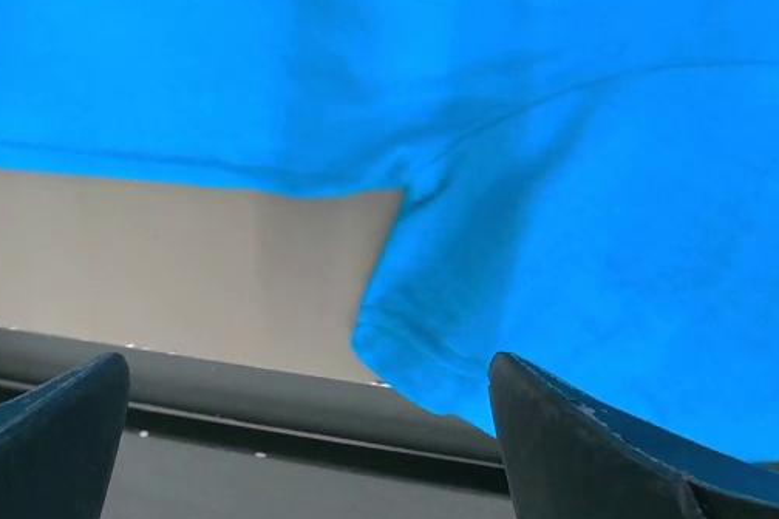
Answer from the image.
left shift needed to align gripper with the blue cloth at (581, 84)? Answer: No
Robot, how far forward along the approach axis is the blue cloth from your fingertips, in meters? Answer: 0.079
